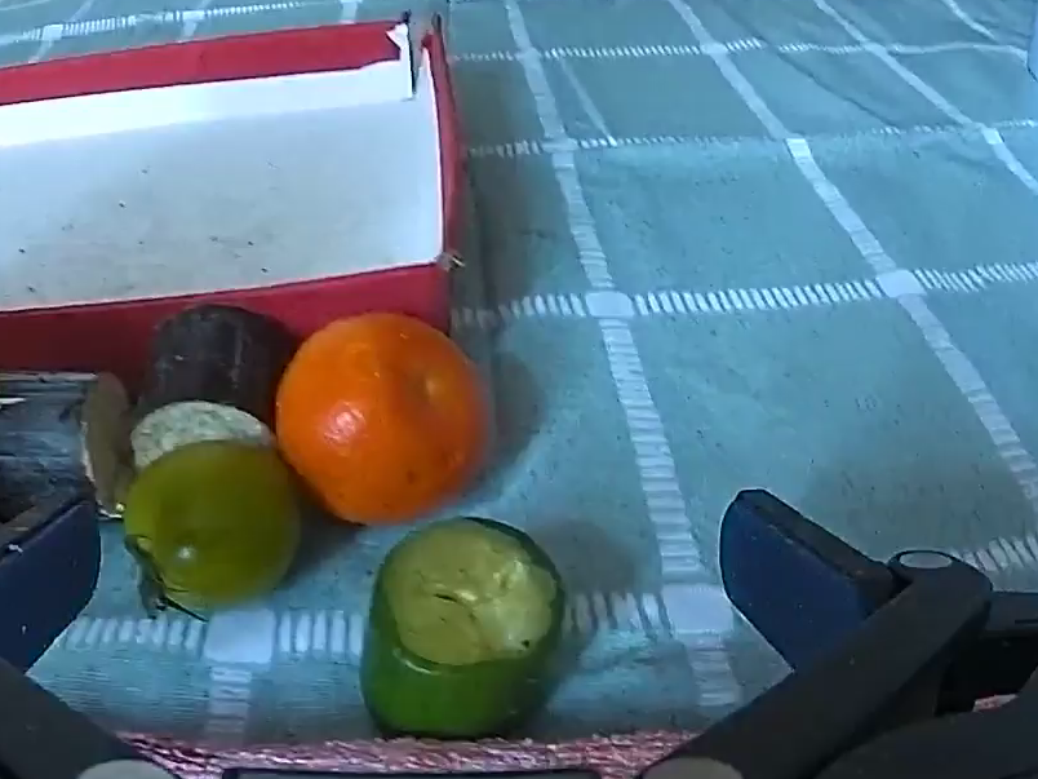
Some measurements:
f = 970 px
**Question:** To pick up the green round fruit seen at <216, 508>, how wide is it across? Answer in inches. Leave out the unit.
**Answer:** 1.3

**Question:** Tell me the distance between the camera and the cloth seen at <783, 229>. Answer in inches. Leave out the unit.
**Answer:** 11.4

**Question:** How far is the green round fruit seen at <216, 508> to the cloth seen at <783, 229>? Answer in inches. Leave out the unit.
**Answer:** 8.0

